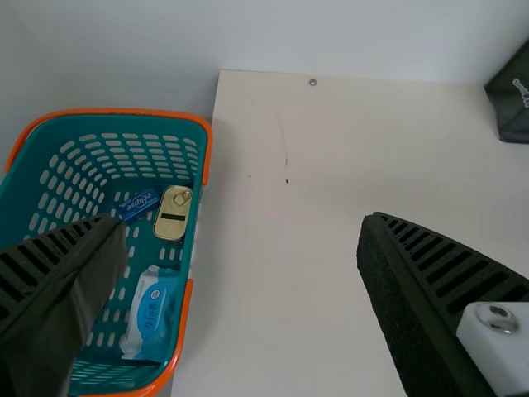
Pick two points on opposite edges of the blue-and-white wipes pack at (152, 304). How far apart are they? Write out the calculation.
Physical size ≈ 13.8 cm
Endpoints: (141, 358), (160, 268)
Size in the image = √((160 - 141)² + (358 - 268)²) = 92 px
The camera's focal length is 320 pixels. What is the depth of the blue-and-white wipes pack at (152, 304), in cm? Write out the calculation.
Depth = focal length × physical size / size in the image = 320 × 13.8 / 92 = 48.0 cm
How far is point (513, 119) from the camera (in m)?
0.51
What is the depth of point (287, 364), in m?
0.39
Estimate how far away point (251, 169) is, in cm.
50.5
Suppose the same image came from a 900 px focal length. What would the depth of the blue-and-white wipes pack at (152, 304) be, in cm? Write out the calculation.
Depth = focal length × physical size / size in the image = 900 × 13.8 / 92 = 135.0 cm
